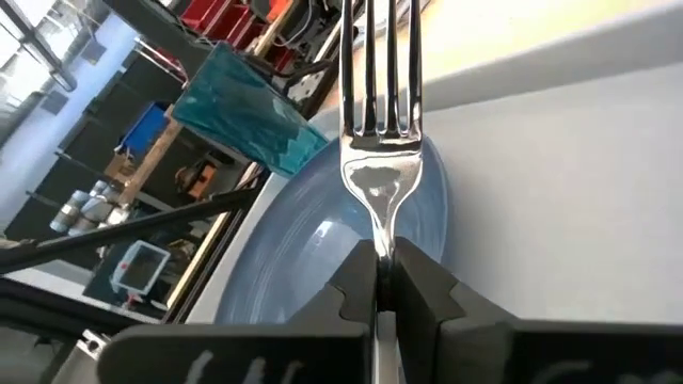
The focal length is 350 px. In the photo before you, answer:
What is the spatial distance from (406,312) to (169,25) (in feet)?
1.552

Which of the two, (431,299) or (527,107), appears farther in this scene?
(527,107)

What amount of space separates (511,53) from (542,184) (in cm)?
8.3

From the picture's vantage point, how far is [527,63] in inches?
7.93

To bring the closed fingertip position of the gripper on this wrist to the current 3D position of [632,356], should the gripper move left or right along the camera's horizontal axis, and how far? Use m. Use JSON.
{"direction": "right", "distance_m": 0.020}

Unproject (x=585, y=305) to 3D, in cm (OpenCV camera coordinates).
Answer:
(9.6, 4.4, 13.7)

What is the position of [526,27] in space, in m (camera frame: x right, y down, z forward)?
(0.134, -0.123, 0.253)

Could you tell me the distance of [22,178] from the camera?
324.2 centimetres

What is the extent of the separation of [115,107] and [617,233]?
4076mm

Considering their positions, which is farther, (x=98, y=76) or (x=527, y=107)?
(x=98, y=76)

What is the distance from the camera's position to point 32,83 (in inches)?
130.70

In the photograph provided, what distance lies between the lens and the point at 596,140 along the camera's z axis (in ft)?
0.554

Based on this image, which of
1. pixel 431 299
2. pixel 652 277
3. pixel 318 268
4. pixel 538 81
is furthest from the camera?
pixel 318 268

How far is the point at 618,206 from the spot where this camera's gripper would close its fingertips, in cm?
11.3

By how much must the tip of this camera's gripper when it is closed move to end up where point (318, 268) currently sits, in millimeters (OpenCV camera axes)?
(-30, 42, 178)

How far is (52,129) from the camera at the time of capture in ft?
10.902

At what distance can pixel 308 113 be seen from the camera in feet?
1.643

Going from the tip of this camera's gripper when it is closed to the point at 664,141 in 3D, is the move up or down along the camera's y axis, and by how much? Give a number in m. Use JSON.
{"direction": "up", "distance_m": 0.041}

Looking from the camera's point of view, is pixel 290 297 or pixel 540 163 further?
pixel 290 297

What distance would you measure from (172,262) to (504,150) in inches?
102.19

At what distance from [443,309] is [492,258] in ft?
0.428

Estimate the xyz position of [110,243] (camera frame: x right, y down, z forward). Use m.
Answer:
(-0.273, 0.058, 0.407)

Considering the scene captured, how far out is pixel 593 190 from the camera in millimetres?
157

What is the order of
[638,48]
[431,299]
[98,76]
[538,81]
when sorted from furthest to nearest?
[98,76], [538,81], [638,48], [431,299]

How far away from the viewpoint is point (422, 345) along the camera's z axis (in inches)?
2.61

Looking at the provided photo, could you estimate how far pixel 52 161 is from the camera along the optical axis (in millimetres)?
3334

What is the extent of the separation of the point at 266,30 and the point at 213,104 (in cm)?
315.9
